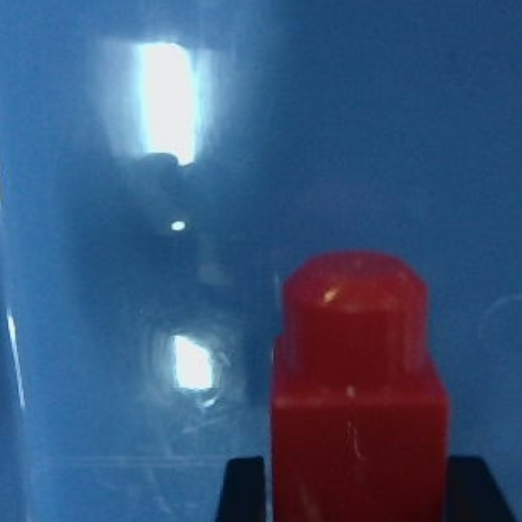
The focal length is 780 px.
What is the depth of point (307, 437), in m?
0.14
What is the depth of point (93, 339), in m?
0.17
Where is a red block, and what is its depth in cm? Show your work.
Pixel: (360, 398)
Endpoints: (272, 414), (448, 414)
Span in pixels = 448 - 272 = 176 px
Physical span ≈ 3.1 cm
Depth = focal length * physical span / span in pixels = 780 * 3.1 / 176 = 13.7 cm
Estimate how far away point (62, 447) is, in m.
0.18
